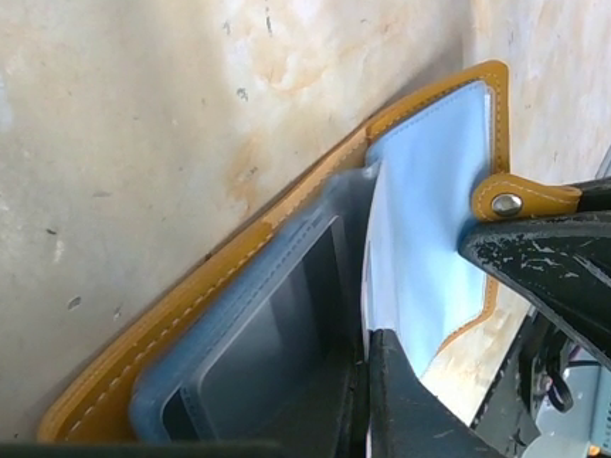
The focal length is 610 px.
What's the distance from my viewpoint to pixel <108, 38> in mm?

92 mm

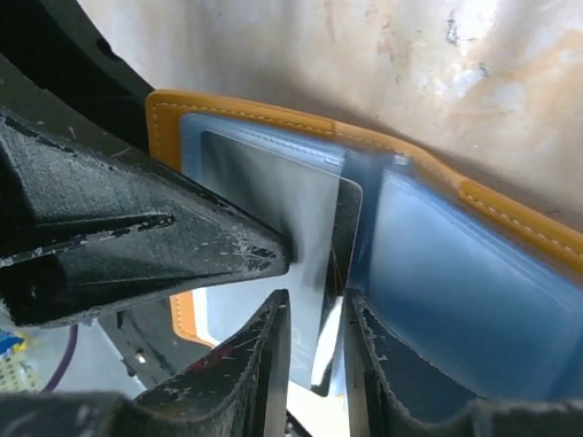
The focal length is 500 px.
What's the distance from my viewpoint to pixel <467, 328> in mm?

117 mm

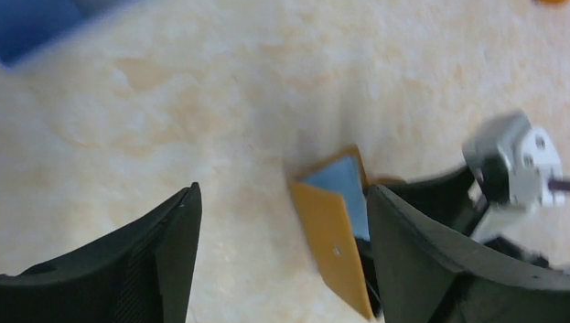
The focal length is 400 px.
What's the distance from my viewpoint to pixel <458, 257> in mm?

81 mm

